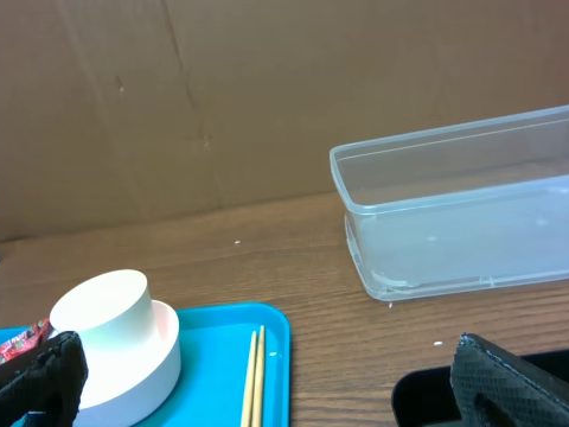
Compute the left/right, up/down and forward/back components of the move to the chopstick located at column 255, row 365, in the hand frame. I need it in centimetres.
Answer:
In the tool frame, the chopstick located at column 255, row 365 is offset from the fingertips by 1.1 cm to the left, 18.3 cm down and 17.1 cm forward.
